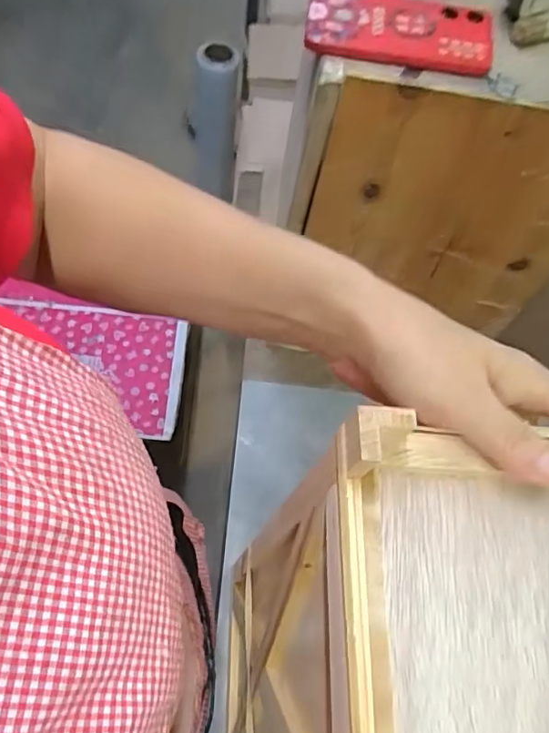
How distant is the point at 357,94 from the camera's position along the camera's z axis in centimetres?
54.7

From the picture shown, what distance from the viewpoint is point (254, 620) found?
18.86 inches

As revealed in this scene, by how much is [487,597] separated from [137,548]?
166 millimetres

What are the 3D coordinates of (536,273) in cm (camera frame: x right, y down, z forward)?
(28.7, -8.6, 67.2)

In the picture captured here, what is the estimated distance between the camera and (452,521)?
0.864 ft

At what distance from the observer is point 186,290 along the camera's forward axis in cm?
32.1

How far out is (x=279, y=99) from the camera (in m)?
1.214

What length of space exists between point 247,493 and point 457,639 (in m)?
0.470

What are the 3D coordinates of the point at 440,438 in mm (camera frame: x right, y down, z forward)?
(81, 40, 275)

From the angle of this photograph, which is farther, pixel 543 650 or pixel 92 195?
pixel 92 195

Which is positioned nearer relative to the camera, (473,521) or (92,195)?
(473,521)

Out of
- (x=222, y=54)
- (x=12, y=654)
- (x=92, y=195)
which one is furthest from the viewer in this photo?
(x=222, y=54)

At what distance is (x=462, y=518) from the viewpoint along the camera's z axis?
0.264 meters

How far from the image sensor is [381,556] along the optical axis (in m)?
0.239

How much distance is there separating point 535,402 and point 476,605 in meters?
0.104

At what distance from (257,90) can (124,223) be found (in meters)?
1.027

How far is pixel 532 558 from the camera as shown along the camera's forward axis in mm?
258

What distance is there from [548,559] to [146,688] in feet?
0.651

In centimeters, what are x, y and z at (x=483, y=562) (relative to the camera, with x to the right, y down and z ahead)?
(10.0, 9.7, 25.5)

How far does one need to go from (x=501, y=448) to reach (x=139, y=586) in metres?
0.177

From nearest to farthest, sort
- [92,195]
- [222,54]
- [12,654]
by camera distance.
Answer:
[12,654], [92,195], [222,54]

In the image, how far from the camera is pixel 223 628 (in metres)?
0.586

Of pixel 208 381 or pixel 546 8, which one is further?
pixel 208 381
